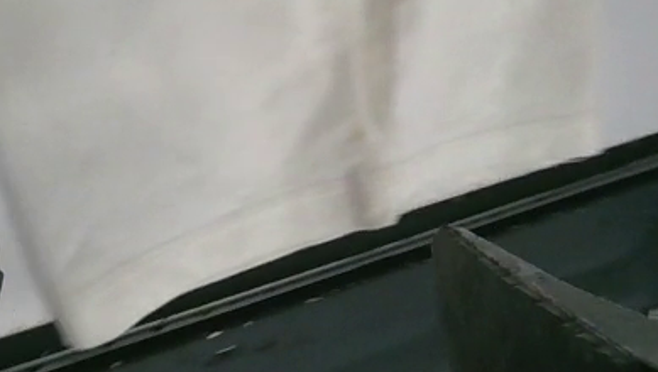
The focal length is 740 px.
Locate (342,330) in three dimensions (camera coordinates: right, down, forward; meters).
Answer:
(0.004, 0.063, 0.333)

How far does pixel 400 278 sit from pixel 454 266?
20.0cm

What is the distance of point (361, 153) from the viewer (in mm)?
303

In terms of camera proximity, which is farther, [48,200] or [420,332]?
[420,332]

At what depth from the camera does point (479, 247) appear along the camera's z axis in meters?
0.135

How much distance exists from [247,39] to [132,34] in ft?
0.140

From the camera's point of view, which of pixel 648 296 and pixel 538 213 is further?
pixel 648 296

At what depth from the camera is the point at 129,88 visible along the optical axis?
0.814 feet

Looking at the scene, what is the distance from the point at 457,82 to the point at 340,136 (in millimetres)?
58

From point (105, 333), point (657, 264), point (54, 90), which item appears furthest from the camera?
point (657, 264)

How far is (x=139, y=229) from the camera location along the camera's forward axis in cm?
26.7

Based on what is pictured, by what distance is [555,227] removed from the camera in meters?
0.378

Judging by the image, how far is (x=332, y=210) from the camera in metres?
0.305

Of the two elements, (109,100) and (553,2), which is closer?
(109,100)

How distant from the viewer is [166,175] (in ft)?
0.870

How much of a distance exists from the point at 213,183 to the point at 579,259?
0.207m

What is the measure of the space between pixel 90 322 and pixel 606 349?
21.7 cm

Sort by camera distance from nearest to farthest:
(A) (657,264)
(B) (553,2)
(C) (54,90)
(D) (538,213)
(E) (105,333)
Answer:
(C) (54,90) < (E) (105,333) < (B) (553,2) < (D) (538,213) < (A) (657,264)

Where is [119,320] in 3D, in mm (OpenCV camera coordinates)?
(-80, 50, 272)

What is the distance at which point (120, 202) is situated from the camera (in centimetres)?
26.0

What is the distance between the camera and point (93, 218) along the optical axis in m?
0.257

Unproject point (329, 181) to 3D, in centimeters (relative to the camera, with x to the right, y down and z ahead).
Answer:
(-0.2, -0.2, 30.0)

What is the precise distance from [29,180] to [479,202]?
0.663 feet
